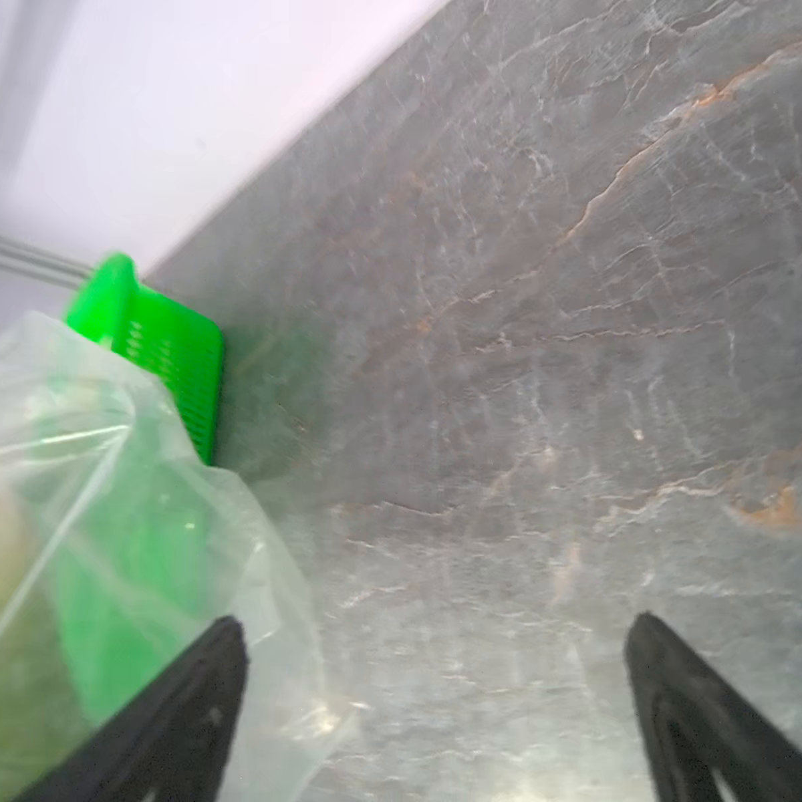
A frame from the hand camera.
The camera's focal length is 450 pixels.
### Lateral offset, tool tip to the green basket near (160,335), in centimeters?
left: 23.3

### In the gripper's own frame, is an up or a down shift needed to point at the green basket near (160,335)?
down

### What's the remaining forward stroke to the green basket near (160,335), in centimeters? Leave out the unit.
29.3

